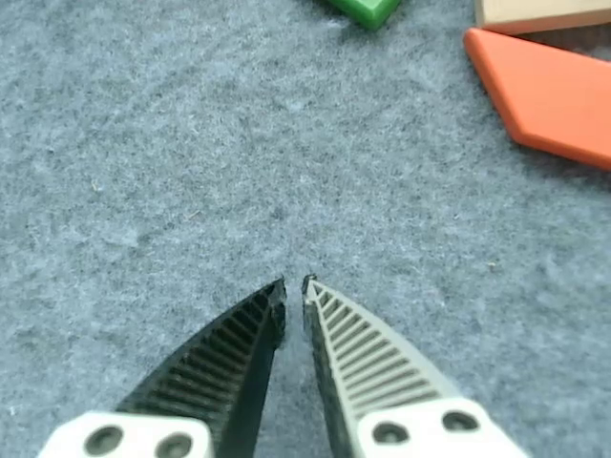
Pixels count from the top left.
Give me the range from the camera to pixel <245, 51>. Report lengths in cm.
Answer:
14
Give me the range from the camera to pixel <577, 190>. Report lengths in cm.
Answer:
12
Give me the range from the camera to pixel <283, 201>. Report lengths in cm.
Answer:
13
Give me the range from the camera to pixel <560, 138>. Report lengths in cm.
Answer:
11
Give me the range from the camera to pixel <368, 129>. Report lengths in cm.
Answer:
13
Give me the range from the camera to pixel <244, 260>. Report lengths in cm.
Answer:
14
